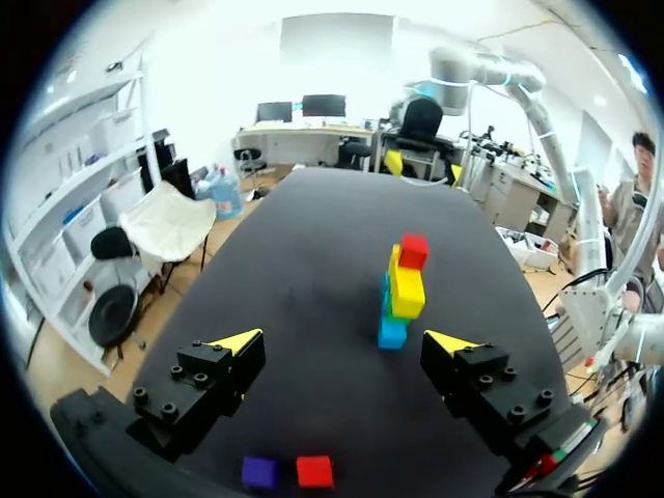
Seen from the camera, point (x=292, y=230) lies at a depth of 464 millimeters.
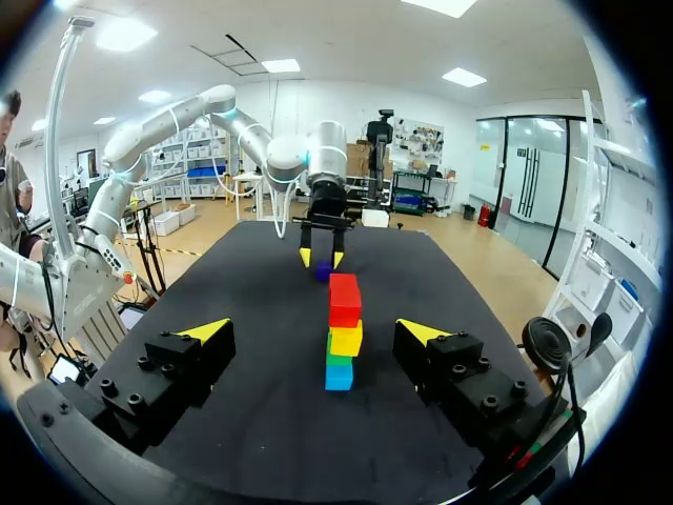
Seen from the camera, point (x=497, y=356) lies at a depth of 246 millimeters.
